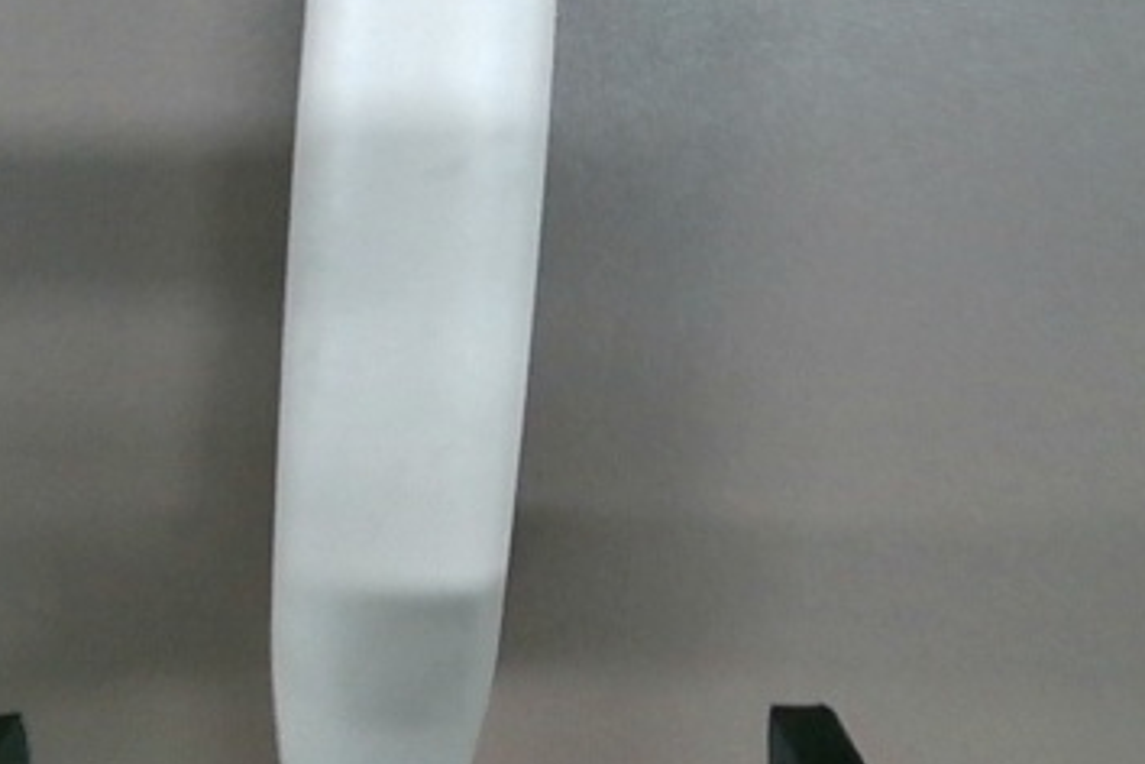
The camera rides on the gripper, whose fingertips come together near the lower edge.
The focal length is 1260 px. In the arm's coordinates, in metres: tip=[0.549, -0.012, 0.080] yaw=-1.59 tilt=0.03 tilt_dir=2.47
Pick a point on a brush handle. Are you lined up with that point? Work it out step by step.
Brush handle: pixel (428, 21)
Spot straight below the gripper: (416, 627)
Gap right in the image: about 0.003 m
Gap up in the image: about 0.093 m
Image right, in the arm's axes = (cos(yaw), sin(yaw)) = (cos(-1.59), sin(-1.59)) = (-0.019, -1.000)
Image up, in the arm's axes = (-sin(yaw), cos(yaw)) = (1.000, -0.019)
Move = gap right * image right + gap up * image up = 0.003 * (-0.019, -1.000) + 0.093 * (1.000, -0.019) = (0.093, -0.005) m
Target = tip + move = (0.549, -0.012) + (0.093, -0.005) = (0.642, -0.017) m
Distance to move = sqrt(0.093^2 + (-0.005)^2) = 0.093 m
Lined up (within 0.02 m)? 0.093 >= 0.02, so no
